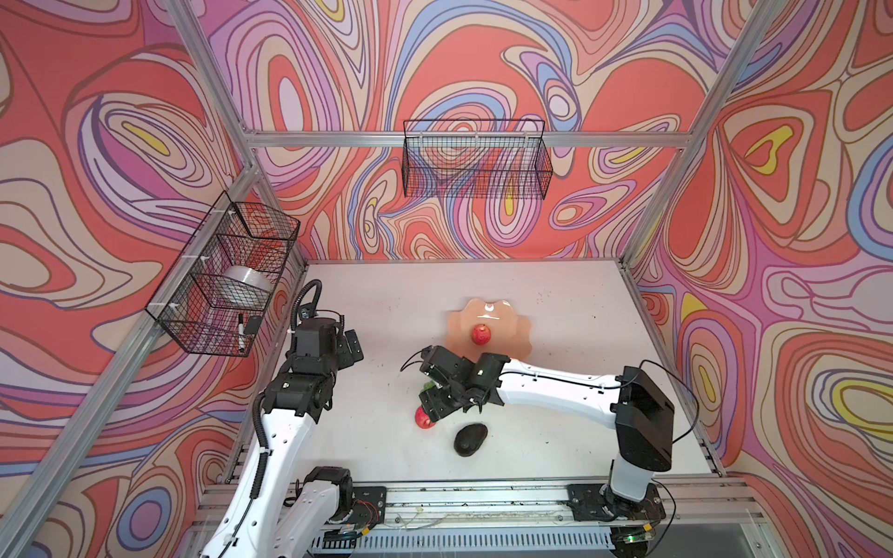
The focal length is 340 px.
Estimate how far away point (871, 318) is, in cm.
54.4
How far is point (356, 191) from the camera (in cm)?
106.2
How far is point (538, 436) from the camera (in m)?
0.851
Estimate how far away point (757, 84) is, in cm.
75.7
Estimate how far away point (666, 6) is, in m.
0.737
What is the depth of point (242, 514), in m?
0.402
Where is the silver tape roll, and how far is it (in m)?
(245, 279), 0.751 m
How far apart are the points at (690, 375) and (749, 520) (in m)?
0.343
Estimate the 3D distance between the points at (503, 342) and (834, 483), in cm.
68.7
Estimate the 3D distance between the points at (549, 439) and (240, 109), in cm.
113.8
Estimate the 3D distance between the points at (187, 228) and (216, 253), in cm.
7.5
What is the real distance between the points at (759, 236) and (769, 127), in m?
0.229
